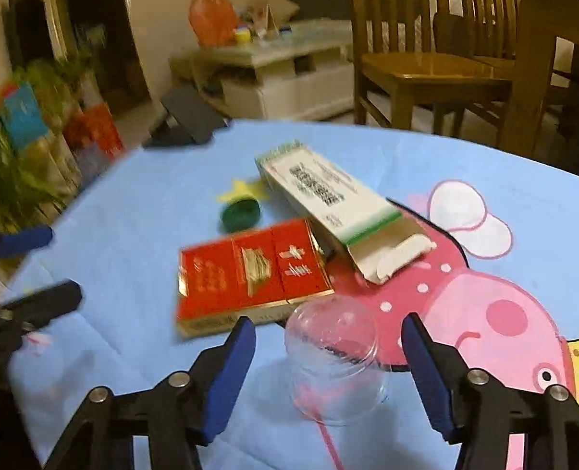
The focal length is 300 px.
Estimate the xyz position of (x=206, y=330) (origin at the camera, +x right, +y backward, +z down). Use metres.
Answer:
(-0.050, -0.164, 0.055)

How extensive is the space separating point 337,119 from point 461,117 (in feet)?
2.06

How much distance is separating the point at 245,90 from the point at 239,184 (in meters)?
1.21

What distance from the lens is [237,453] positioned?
0.365ft

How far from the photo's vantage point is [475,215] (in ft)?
0.63

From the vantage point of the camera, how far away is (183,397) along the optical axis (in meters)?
0.07

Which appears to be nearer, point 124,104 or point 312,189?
point 312,189

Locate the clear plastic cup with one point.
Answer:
[333, 360]

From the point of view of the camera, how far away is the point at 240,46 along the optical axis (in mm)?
1305

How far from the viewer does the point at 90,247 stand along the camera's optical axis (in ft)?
0.85

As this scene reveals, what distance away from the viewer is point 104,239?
10.30 inches

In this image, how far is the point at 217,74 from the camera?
1.77m

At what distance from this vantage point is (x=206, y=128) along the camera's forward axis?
385 millimetres

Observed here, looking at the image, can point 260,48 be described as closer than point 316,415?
No

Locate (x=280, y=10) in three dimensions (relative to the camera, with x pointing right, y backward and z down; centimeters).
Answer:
(-19.2, -264.8, -254.5)

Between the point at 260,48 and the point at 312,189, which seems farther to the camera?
the point at 260,48

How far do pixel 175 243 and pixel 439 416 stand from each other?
0.22m

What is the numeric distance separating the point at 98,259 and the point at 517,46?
87.3 cm
